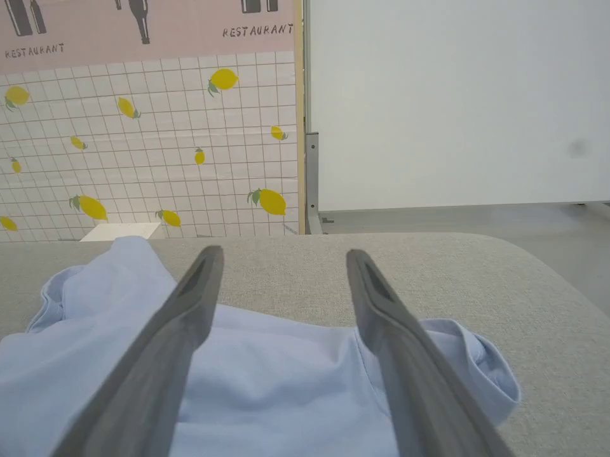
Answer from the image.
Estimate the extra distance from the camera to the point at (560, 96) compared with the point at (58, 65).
29.5 cm
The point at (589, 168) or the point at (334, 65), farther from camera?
the point at (589, 168)
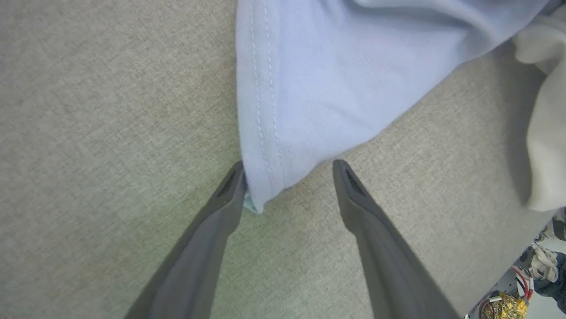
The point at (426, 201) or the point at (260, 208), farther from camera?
the point at (426, 201)
